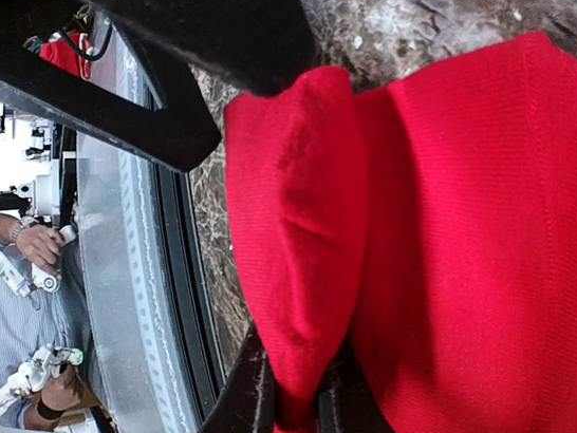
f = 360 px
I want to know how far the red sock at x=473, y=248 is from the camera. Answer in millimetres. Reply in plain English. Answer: The red sock at x=473, y=248 has a depth from the camera of 59 mm.
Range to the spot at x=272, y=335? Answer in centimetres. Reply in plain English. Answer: The spot at x=272, y=335 has a depth from the camera of 6.6 cm.
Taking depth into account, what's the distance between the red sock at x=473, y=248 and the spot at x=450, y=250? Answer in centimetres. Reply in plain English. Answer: The segment joining the red sock at x=473, y=248 and the spot at x=450, y=250 has a length of 0.5 cm.
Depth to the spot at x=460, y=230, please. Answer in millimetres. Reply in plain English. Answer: Looking through the camera, the spot at x=460, y=230 is about 61 mm away.
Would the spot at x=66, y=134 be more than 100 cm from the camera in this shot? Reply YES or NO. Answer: NO.
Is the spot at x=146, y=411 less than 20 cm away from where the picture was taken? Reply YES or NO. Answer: NO.
